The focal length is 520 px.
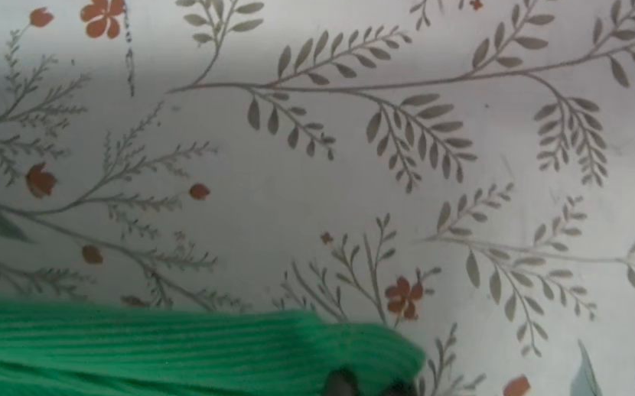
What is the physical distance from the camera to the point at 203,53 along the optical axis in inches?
7.18

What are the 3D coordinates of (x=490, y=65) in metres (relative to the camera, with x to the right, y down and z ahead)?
(0.060, -0.043, 0.167)

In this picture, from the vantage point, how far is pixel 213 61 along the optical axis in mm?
182

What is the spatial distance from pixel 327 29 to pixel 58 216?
11.6 centimetres

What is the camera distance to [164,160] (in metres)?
0.190

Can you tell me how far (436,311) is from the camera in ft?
0.596

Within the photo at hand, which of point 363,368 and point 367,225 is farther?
point 367,225

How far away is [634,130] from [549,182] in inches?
1.30

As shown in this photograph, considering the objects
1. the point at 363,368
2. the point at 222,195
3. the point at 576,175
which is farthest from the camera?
the point at 222,195

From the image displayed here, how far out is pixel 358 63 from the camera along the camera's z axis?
0.571 feet

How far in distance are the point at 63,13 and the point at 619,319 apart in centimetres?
22.0

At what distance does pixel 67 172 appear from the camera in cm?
19.7

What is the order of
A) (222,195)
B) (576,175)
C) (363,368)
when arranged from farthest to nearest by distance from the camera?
(222,195)
(576,175)
(363,368)

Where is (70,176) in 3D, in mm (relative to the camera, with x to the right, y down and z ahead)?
(-88, -9, 197)

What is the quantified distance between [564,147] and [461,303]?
0.202 feet

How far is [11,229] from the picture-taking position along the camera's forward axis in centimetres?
20.3

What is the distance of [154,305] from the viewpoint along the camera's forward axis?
0.198m

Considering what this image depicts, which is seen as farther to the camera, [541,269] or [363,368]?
[541,269]

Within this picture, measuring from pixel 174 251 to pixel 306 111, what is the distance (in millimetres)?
67

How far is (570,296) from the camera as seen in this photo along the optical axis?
174 millimetres

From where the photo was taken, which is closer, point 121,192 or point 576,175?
point 576,175

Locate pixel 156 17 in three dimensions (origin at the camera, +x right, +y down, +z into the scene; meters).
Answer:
(-0.057, -0.062, 0.183)
